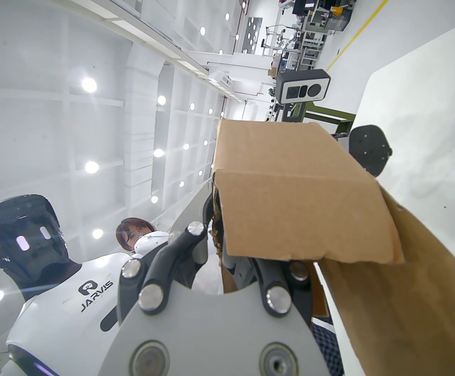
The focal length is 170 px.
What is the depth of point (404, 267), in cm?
6.4
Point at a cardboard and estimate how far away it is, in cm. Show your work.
Pixel: (294, 188)
Endpoints: (217, 188), (381, 194)
Size in pixels = √((381 − 217)² + (194 − 188)²) = 164 px
Real size ≈ 7.6 cm
Distance = focal length × real size / size in pixels = 170 × 7.6 / 164 = 7.9 cm
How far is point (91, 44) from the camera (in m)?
2.829
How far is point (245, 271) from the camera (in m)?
0.078
